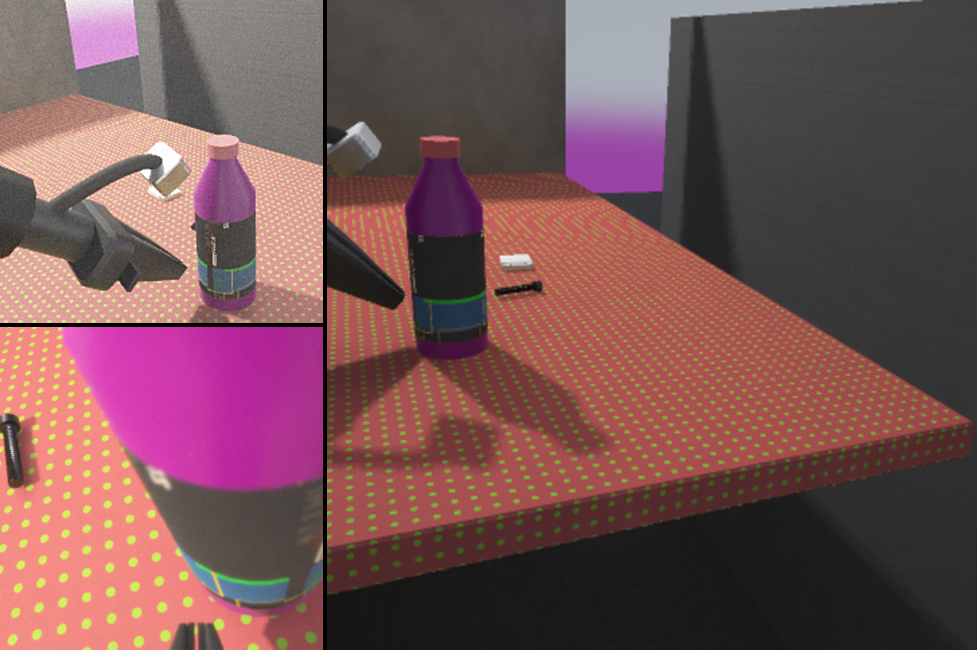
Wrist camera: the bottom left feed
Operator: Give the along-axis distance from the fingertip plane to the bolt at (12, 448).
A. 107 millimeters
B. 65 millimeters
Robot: A. 107 millimeters
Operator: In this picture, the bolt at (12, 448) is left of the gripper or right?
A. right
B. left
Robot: B. left
